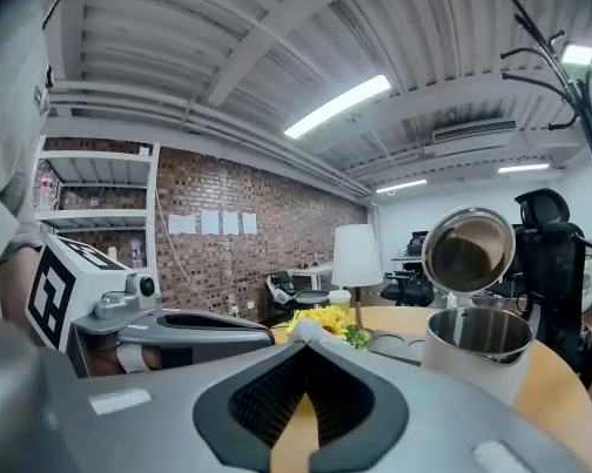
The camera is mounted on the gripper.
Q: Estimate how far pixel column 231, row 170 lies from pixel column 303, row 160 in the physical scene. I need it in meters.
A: 1.16
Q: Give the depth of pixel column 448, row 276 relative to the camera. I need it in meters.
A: 0.19
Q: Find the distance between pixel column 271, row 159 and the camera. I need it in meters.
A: 2.83
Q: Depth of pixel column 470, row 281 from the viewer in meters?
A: 0.18
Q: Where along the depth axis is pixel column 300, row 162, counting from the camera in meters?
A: 2.83
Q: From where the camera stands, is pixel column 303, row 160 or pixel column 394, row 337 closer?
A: pixel column 394, row 337
